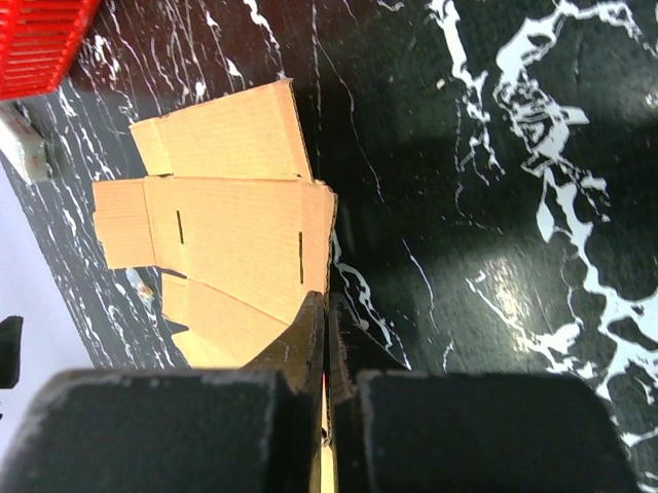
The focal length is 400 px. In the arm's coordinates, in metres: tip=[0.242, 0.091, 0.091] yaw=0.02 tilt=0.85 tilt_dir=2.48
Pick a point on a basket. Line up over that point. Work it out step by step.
Basket: at (42, 31)
Where the gripper would land: (432, 246)
Offset right in the picture ≈ -0.323 m
Offset up in the picture ≈ 0.121 m
Picture right, in the arm's axes = (cos(yaw), sin(yaw)) = (cos(0.02), sin(0.02)) = (1.000, 0.020)
Picture up, in the arm's axes = (-sin(yaw), cos(yaw)) = (-0.020, 1.000)
Move = offset right × picture right + offset up × picture up = -0.323 × (1.000, 0.020) + 0.121 × (-0.020, 1.000) = (-0.325, 0.115) m
Goal = tip + move = (0.242, 0.091) + (-0.325, 0.115) = (-0.083, 0.206) m
Distance to move = √((-0.325)² + 0.115²) = 0.345 m
Lined up to begin with (within 0.02 m)? 0.345 ≥ 0.02, so no
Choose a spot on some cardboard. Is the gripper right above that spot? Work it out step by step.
Cardboard: at (236, 218)
Where the gripper would land: (432, 246)
Offset right in the picture ≈ -0.131 m
Offset up in the picture ≈ -0.005 m, ignoring height (the point only appears above the landing spot because of the viewpoint)
Picture right, in the arm's axes = (cos(yaw), sin(yaw)) = (cos(0.02), sin(0.02)) = (1.000, 0.020)
Picture up, in the arm's axes = (-sin(yaw), cos(yaw)) = (-0.020, 1.000)
Move = offset right × picture right + offset up × picture up = -0.131 × (1.000, 0.020) + (-0.005) × (-0.020, 1.000) = (-0.131, -0.008) m
Goal = tip + move = (0.242, 0.091) + (-0.131, -0.008) = (0.111, 0.083) m
Distance to move = √((-0.131)² + (-0.008)²) = 0.131 m
Lined up (within 0.02 m)? 0.131 ≥ 0.02, so no
